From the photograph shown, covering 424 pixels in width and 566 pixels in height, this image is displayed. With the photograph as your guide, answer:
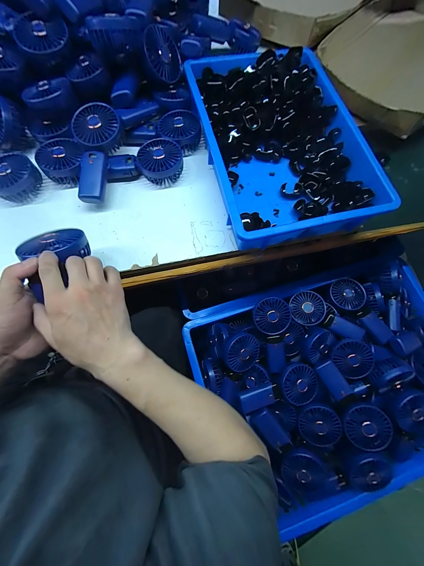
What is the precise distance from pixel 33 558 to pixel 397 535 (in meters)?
0.779

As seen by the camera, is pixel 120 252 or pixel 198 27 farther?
pixel 198 27

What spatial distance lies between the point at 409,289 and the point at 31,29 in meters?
1.029

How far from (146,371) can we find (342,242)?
0.451 meters

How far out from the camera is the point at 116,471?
0.225 m

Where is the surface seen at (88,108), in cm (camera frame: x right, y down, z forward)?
(-22.9, -32.3, 42.6)

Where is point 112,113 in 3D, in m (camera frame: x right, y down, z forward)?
(-0.183, -0.311, 0.422)

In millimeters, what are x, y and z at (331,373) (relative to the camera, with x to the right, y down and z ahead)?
(266, 201, 511)

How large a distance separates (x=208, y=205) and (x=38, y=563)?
0.466m

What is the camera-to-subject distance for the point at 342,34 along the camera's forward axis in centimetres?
63.2

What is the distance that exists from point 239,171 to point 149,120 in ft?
0.709

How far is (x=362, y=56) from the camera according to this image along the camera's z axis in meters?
0.688

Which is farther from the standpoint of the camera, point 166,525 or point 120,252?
point 120,252

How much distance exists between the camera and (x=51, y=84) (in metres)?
0.423

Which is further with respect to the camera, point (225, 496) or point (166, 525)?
point (225, 496)

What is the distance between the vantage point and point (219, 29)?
579 mm

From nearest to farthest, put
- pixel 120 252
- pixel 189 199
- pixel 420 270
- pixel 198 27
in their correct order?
pixel 120 252, pixel 189 199, pixel 198 27, pixel 420 270

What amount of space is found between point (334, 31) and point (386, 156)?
39.1cm

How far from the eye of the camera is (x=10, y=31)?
40.7 centimetres

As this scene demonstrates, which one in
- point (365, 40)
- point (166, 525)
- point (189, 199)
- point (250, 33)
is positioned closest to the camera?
point (166, 525)

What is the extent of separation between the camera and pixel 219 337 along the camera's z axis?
0.581 metres

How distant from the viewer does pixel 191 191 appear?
47.1 centimetres

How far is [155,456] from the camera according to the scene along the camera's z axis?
0.313 metres
